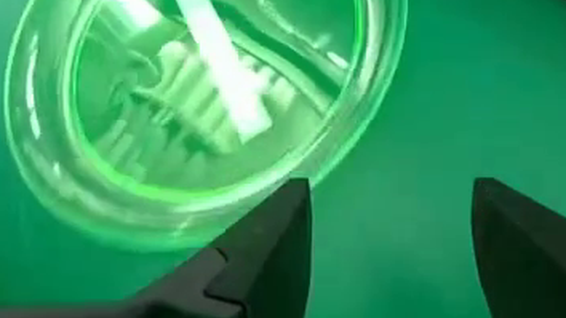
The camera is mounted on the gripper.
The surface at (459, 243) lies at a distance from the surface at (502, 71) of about 5.5 cm.
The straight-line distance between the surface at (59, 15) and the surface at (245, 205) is 12.9 cm.
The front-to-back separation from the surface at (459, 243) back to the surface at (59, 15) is 8.8 cm.
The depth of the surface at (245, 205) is 17.0 cm.
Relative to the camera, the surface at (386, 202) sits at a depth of 15.5 cm.
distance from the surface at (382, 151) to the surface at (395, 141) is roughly 0.5 cm
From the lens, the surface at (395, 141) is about 15.9 cm away.
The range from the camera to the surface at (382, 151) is 16.0 cm.
